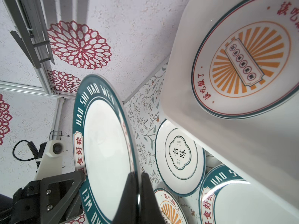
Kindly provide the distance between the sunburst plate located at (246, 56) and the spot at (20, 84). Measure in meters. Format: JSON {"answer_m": 0.900}
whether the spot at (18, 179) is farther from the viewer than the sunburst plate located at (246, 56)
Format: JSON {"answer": true}
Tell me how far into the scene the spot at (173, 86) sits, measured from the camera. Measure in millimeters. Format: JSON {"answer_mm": 315}
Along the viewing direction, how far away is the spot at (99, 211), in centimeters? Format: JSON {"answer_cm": 16.4}
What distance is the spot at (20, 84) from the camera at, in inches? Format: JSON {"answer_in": 23.0}
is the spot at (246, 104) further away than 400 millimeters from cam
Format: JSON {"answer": false}
